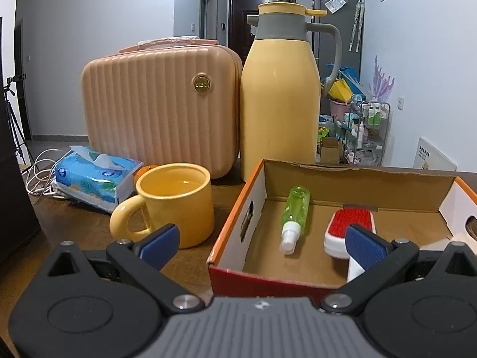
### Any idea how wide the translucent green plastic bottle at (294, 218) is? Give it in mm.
I'd say 31 millimeters.

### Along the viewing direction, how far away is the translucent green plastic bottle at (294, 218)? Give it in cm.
Depth: 32.3 centimeters.

